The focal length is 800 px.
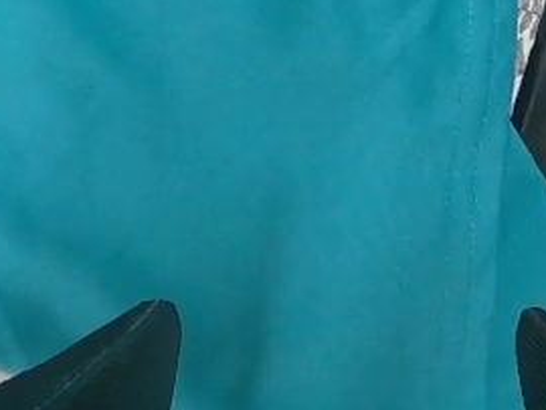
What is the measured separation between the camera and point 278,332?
0.789 feet

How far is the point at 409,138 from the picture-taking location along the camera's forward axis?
23.3cm

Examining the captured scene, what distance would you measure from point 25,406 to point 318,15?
0.15 m

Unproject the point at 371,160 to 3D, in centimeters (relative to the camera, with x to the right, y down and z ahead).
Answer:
(2.9, -1.3, 23.3)

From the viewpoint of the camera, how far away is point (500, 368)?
0.26 meters

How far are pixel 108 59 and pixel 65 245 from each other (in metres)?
0.05

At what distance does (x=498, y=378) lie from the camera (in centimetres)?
26.6

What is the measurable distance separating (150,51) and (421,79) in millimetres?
77

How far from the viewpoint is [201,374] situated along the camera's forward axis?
0.786 ft

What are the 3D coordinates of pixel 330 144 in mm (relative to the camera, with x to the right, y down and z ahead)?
(17, -17, 229)

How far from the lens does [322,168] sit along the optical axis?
23.1 centimetres

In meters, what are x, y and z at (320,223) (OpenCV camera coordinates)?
(0.014, 0.005, 0.235)

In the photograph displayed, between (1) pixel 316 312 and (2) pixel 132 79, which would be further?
(1) pixel 316 312

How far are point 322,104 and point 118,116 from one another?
2.21 inches

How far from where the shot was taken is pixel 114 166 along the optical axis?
0.715ft

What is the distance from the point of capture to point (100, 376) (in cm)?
10.8

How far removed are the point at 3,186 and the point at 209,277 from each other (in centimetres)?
6.1

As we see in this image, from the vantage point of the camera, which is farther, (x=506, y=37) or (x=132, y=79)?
(x=506, y=37)

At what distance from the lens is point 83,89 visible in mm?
212

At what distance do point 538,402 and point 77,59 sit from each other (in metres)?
0.14

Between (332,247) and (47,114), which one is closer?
(47,114)
